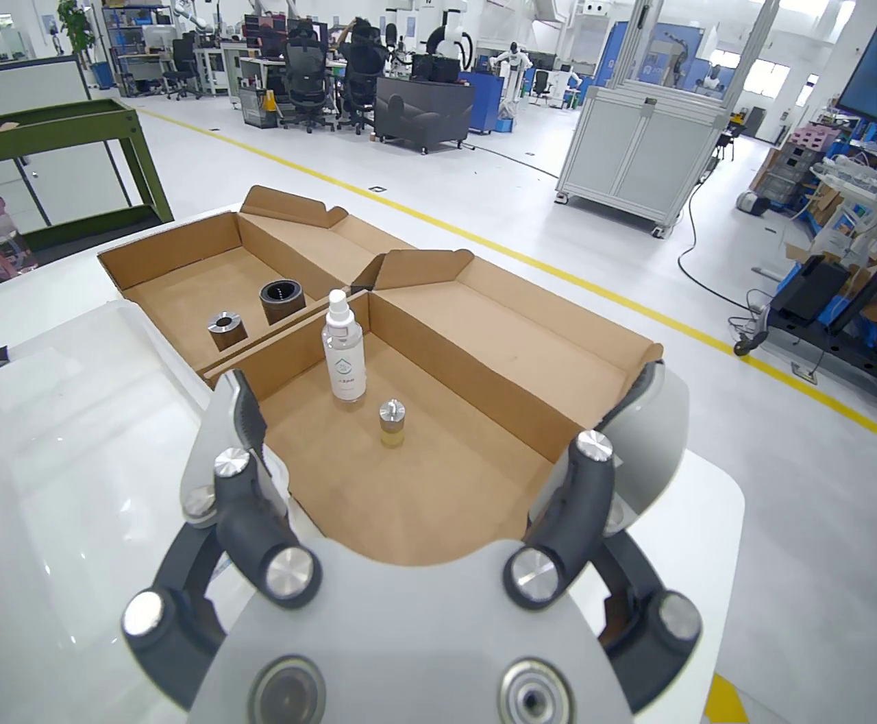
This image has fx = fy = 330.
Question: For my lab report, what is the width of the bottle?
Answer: 3.8 centimeters

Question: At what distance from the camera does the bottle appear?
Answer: 32.6 centimeters

